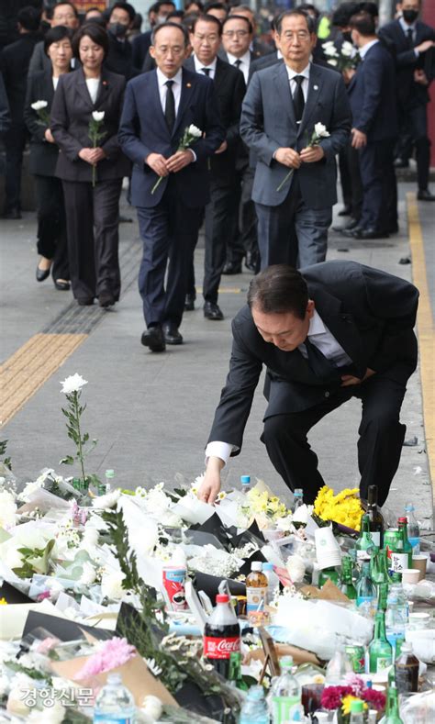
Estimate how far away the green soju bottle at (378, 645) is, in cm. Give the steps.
Endpoints: (380, 610), (380, 672)
Actual size ≈ 19.2 cm
Apparent size = 672 - 610 = 62 px
Focal length ≈ 2950 px
Distance = focal length · actual size / apparent size = 2950 · 19.2 / 62 = 913.5 cm
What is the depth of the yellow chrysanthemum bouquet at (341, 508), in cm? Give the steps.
Endpoints: (313, 510), (364, 510)
Actual size ≈ 20.4 cm
Apparent size = 364 - 313 = 51 px
Distance = focal length · actual size / apparent size = 2950 · 20.4 / 51 = 1180.0 cm
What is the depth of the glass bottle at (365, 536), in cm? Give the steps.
Endpoints: (365, 513), (364, 559)
Actual size ≈ 17.1 cm
Apparent size = √((365 - 364)² + (559 - 513)²) = 46 px
Distance = focal length · actual size / apparent size = 2950 · 17.1 / 46 = 1096.6 cm
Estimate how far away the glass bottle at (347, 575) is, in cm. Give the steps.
Endpoints: (344, 555), (350, 599)
Actual size ≈ 15.9 cm
Apparent size = √((350 - 344)² + (599 - 555)²) = 44 px
Distance = focal length · actual size / apparent size = 2950 · 15.9 / 44 = 1066.0 cm
